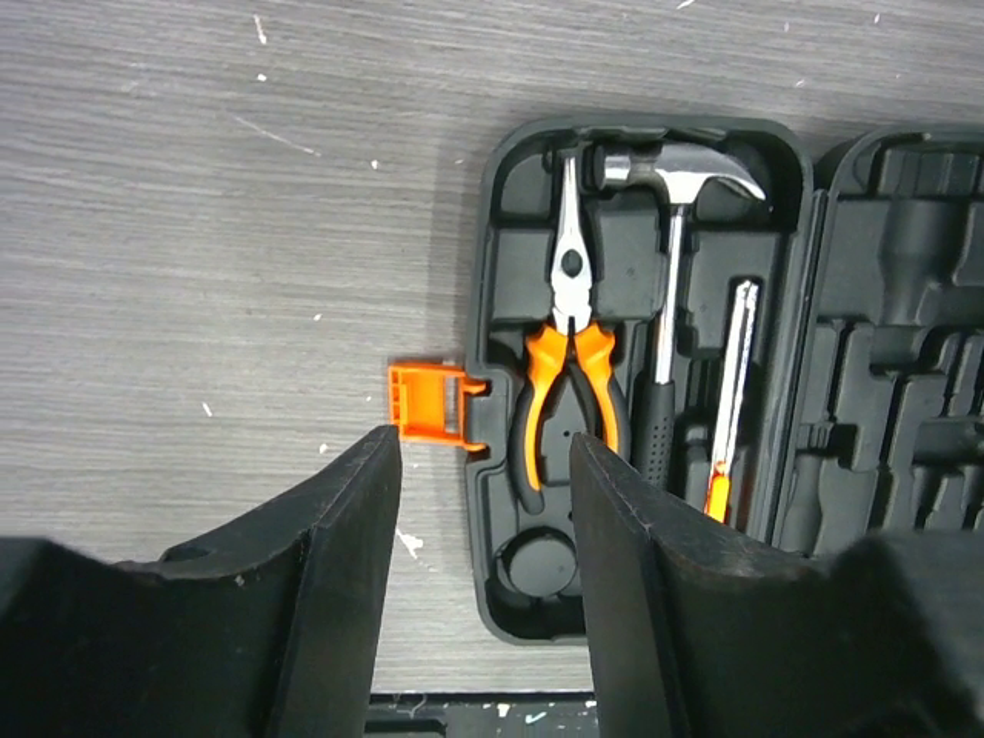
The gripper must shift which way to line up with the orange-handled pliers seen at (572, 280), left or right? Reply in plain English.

Aligning the TCP with the orange-handled pliers seen at (572, 280) requires a shift to the right.

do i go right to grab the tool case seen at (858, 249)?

yep

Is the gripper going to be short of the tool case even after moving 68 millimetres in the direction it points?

yep

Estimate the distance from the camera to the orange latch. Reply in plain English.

Measured from the camera, the orange latch is 289 millimetres away.

